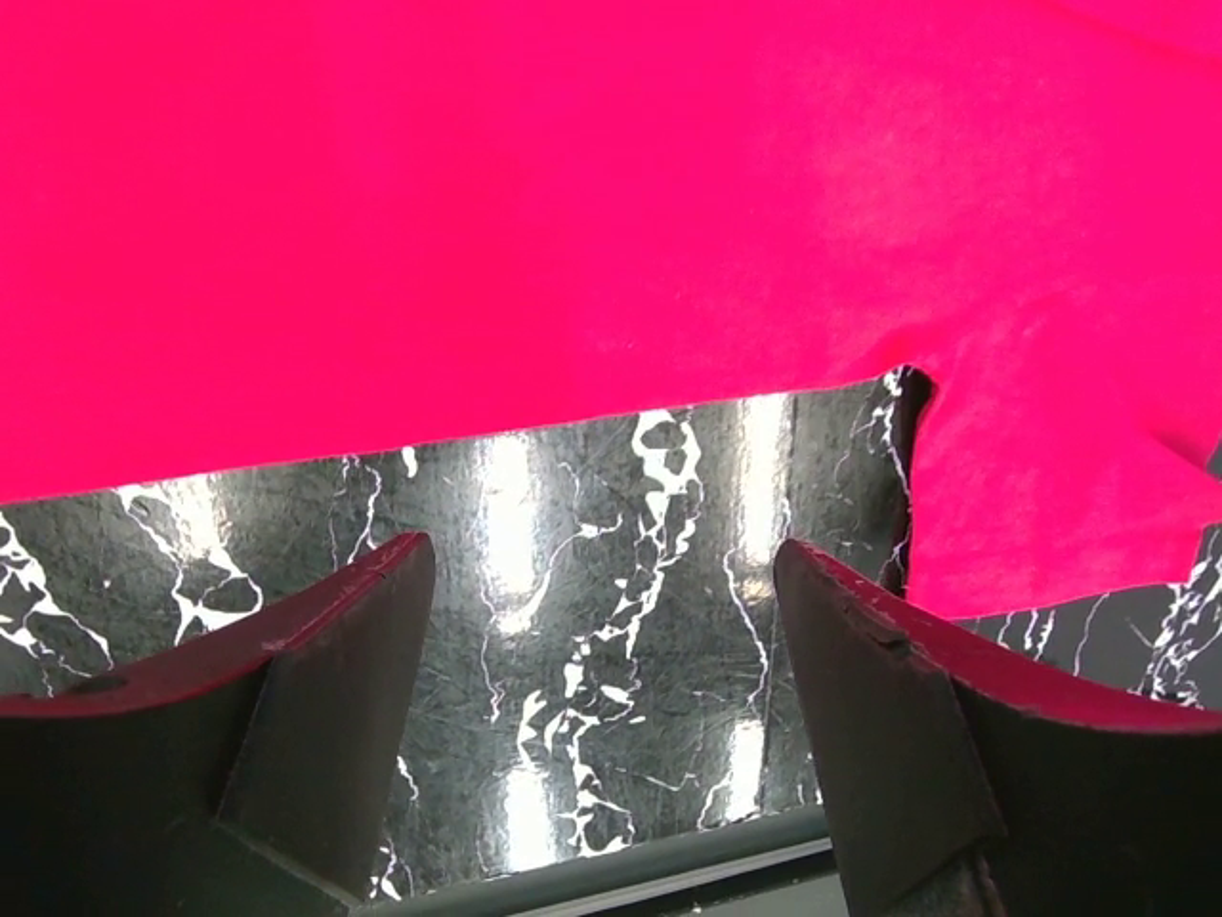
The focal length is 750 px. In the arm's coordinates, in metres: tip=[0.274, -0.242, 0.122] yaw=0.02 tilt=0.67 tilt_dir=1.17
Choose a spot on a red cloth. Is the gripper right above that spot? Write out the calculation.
Red cloth: pixel (308, 228)
Spot straight below the gripper: (506, 440)
Error right in the picture ≈ -0.057 m
Error up in the picture ≈ 0.067 m
Picture right, in the arm's axes = (cos(yaw), sin(yaw)) = (cos(0.02), sin(0.02)) = (1.000, 0.020)
Picture up, in the arm's axes = (-sin(yaw), cos(yaw)) = (-0.020, 1.000)
Move = error right * picture right + error up * picture up = -0.057 * (1.000, 0.020) + 0.067 * (-0.020, 1.000) = (-0.058, 0.066) m
Goal = tip + move = (0.274, -0.242) + (-0.058, 0.066) = (0.216, -0.176) m
Length of the move = sqrt((-0.058)^2 + 0.066^2) = 0.088 m
Lined up (within 0.02 m)? 0.088 >= 0.02, so no
